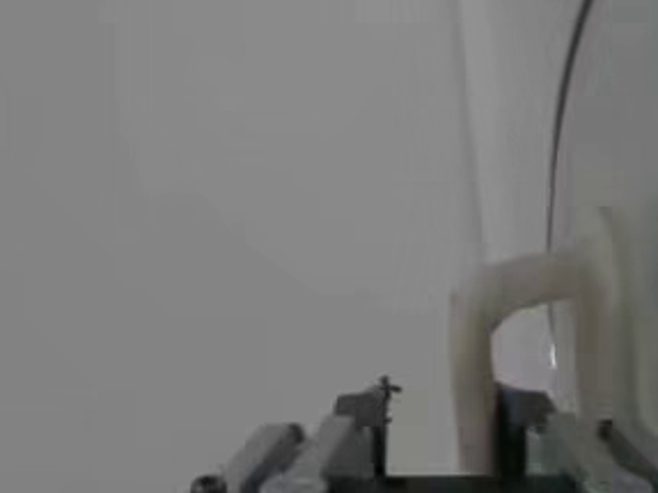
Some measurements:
please estimate depth for the point at (629, 202)
Answer in cm. -> Roughly 24.7 cm.
i need the depth for the point at (218, 271)
Answer in cm. -> Roughly 53.2 cm.
How far away from the viewer does the point at (257, 79) sit? Answer in cm. -> Roughly 53.8 cm.
in the picture how much farther away the point at (170, 108) is than the point at (640, 193)
Answer in cm. -> Roughly 30.0 cm.
From where this photo was taken, how far away is the point at (97, 170)? Answer in cm. -> Roughly 53.0 cm.
